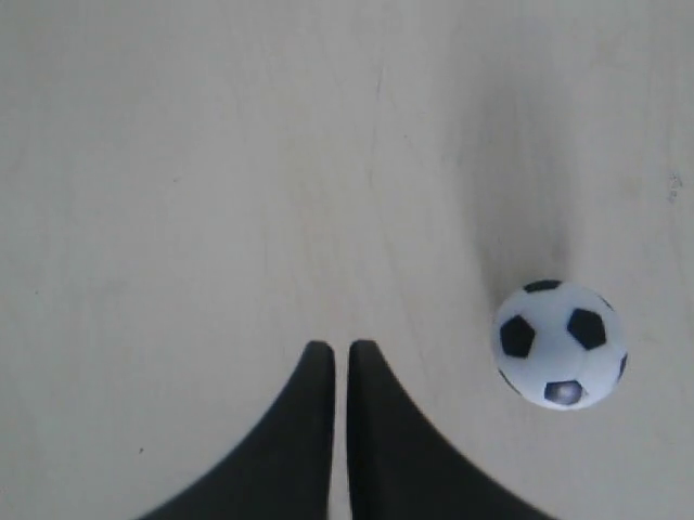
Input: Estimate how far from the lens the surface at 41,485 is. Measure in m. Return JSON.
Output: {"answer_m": 0.180}
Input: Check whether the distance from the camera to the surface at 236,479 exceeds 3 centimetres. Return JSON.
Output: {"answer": true}
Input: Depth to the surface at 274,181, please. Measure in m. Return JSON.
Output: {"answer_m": 0.172}
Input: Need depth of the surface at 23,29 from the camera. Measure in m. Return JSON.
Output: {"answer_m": 0.172}
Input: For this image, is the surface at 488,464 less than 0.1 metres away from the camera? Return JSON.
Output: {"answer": false}
